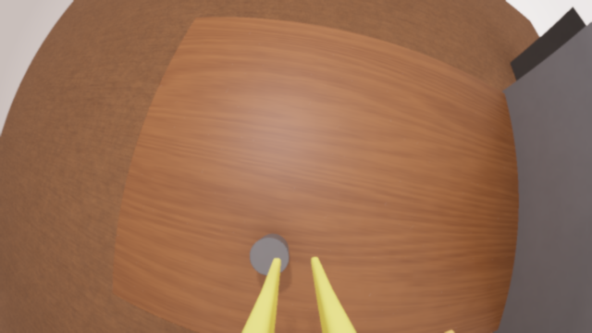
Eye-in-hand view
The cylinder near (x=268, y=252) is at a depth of 252 mm.
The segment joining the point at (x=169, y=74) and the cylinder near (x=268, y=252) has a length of 392 mm.
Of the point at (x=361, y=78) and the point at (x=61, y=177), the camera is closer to the point at (x=361, y=78).
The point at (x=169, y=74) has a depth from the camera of 384 mm.
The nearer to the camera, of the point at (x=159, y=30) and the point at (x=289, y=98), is the point at (x=289, y=98).
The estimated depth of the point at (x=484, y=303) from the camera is 298 mm.
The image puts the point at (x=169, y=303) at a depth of 288 mm.
